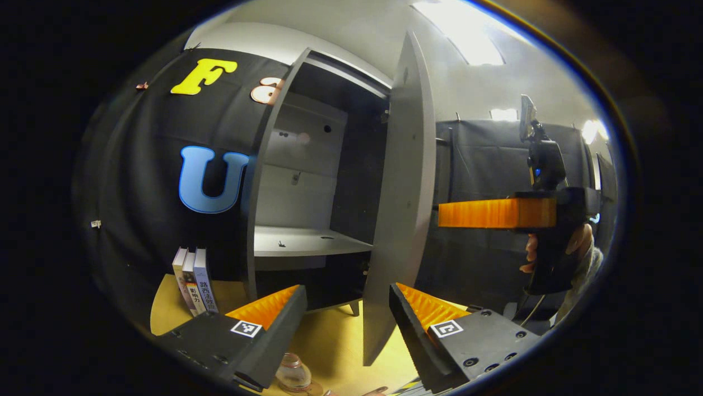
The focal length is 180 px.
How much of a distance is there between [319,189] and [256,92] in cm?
67.0

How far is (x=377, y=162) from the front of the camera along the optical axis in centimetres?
57.5

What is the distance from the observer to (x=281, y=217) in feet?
2.074

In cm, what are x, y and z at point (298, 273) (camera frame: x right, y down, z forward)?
(-20.8, 34.0, 63.1)

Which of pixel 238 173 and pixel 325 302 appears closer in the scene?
pixel 325 302

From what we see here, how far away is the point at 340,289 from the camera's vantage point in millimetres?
550

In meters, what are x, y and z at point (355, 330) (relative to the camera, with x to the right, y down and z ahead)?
(0.019, 0.518, 0.457)

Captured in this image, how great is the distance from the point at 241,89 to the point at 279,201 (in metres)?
0.688

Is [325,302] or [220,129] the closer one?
[325,302]

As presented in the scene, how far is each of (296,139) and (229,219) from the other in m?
0.470

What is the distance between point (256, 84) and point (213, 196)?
673 mm

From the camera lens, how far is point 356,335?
0.428 meters

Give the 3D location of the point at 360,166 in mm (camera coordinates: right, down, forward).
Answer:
(33, -130, 647)

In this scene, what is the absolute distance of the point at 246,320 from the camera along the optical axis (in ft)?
0.231

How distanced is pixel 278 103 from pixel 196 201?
579mm

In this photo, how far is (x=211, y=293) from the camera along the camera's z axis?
0.973ft

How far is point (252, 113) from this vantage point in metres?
0.670

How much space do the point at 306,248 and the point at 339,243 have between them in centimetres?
13.4

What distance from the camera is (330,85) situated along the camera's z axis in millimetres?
521

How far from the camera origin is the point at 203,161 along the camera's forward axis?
21.32 inches

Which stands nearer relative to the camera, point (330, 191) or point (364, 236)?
point (364, 236)
